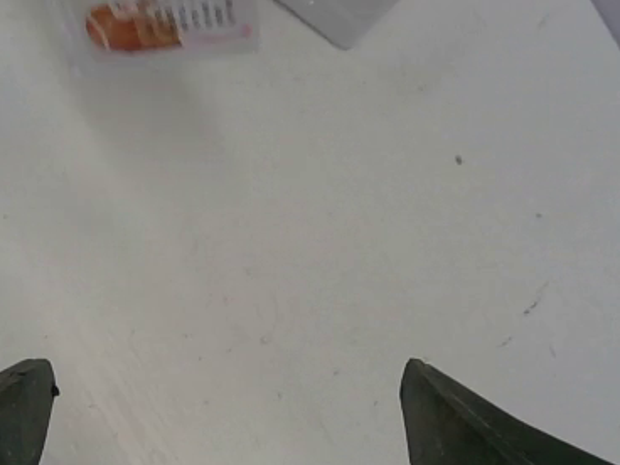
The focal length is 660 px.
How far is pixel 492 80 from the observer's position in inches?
19.98

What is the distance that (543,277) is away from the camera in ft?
1.544

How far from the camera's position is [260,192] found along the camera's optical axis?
39.3 cm

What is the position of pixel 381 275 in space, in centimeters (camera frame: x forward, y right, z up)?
(41.2, 4.3, -2.7)

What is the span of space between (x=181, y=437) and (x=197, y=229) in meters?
0.114

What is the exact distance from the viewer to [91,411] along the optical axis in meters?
0.313

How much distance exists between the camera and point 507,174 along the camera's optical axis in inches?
19.12

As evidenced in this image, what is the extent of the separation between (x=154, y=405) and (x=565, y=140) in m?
0.368

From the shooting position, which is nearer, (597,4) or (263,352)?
(263,352)

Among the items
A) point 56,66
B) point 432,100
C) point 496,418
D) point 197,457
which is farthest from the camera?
point 432,100

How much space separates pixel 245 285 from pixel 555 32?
347 mm

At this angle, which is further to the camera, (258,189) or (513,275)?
(513,275)

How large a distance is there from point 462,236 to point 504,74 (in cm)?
14.1

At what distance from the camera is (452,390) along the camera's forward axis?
12.3cm

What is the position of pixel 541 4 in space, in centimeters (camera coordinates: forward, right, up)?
(55.8, 18.2, 17.9)

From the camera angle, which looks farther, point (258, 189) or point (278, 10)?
point (278, 10)

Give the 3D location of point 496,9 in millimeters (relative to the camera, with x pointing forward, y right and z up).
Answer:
(533, 140, 168)

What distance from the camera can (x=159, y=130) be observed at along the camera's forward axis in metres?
0.377

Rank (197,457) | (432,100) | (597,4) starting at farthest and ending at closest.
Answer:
(597,4) → (432,100) → (197,457)

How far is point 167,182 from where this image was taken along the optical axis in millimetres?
369

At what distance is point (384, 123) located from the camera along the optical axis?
0.450m

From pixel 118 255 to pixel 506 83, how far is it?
0.321m

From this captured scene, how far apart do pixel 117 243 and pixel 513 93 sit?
1.051 ft
